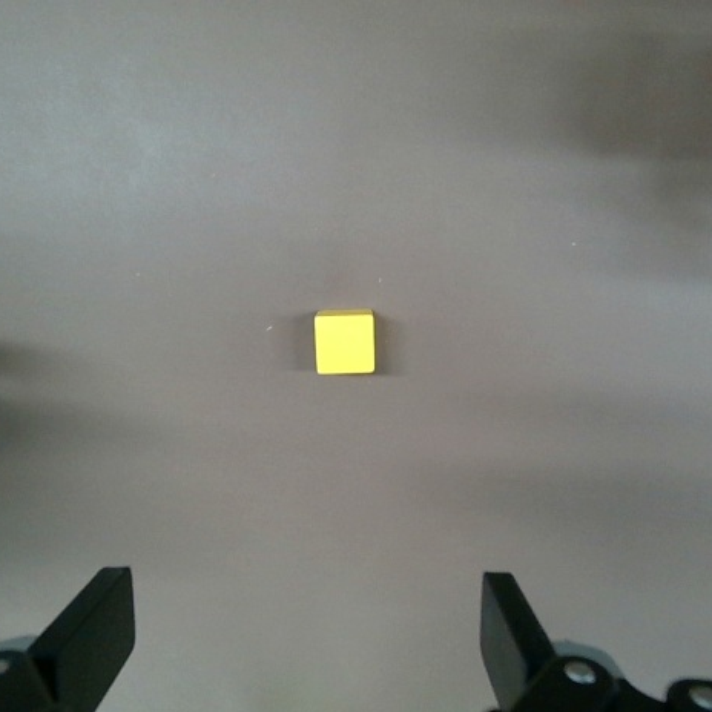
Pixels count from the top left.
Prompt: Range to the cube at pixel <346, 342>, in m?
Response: Around 0.504 m

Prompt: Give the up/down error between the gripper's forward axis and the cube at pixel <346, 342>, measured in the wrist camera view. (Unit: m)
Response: Up: 0.043 m

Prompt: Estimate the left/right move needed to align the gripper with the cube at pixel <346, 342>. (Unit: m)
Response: Right: 0.009 m

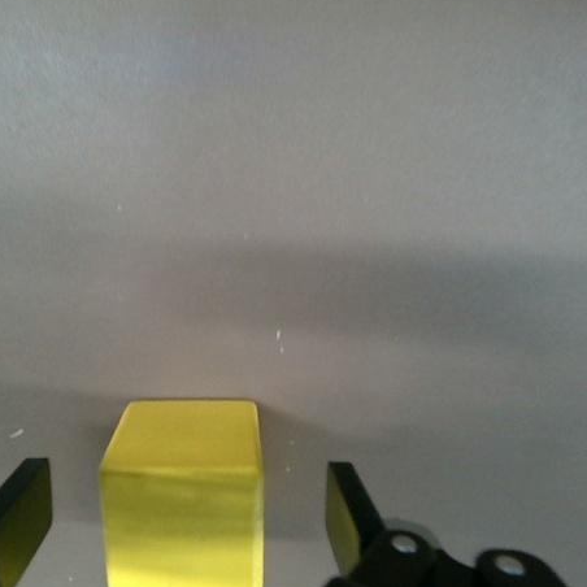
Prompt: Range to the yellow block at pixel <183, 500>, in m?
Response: Around 0.148 m

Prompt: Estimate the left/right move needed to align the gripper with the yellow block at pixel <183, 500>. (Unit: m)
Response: Left: 0.002 m

